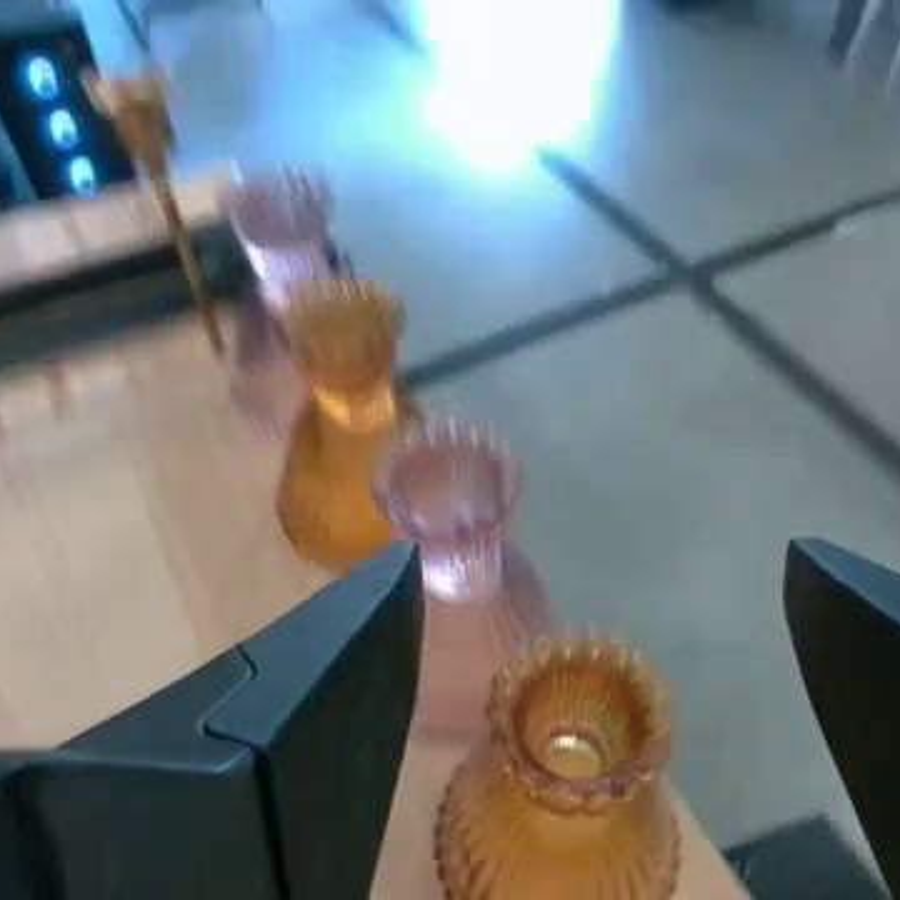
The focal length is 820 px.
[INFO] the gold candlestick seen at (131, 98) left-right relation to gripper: left
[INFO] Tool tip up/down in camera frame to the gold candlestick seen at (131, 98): up
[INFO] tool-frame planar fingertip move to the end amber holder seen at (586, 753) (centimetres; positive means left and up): 0.2, -6.4
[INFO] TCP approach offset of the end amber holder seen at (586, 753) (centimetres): 4.0
